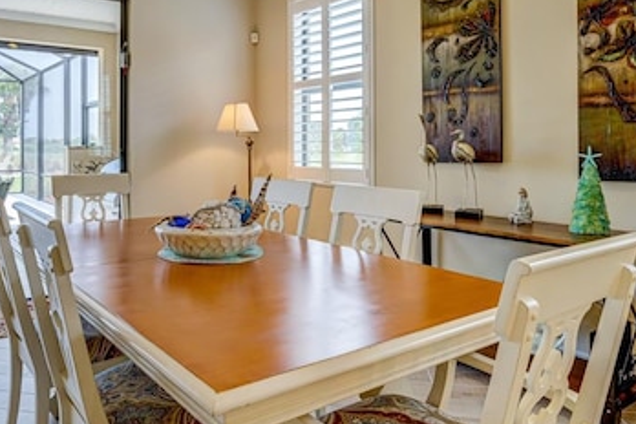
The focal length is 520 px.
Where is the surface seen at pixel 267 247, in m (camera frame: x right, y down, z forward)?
(-0.20, 0.13, 2.04)

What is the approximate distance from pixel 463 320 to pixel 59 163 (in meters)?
3.38

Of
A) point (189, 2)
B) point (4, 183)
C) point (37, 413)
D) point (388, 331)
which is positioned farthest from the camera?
point (189, 2)

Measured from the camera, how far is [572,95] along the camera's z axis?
269 cm

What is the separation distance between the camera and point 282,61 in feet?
13.9

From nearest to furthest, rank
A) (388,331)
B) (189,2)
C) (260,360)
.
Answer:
(260,360) → (388,331) → (189,2)

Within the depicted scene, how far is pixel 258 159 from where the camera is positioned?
4.57m

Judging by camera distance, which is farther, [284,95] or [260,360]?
[284,95]

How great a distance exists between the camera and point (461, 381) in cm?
278

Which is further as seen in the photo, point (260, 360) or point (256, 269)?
point (256, 269)

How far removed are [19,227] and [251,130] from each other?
9.53 feet

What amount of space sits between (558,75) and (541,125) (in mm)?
255

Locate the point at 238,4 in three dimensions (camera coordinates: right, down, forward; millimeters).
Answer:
(-703, -1829, 4347)

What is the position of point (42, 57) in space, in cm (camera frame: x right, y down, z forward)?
(-205, -114, 351)

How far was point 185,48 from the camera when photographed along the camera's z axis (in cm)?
406

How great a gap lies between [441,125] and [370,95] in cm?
61

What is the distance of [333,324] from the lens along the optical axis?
3.92 ft

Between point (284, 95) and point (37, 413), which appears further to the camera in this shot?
point (284, 95)

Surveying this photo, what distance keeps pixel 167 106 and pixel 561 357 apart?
3548 mm

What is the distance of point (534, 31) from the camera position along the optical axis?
2.78m

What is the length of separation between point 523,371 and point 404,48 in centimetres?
284

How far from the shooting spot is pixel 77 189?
271cm

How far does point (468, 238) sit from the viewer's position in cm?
319
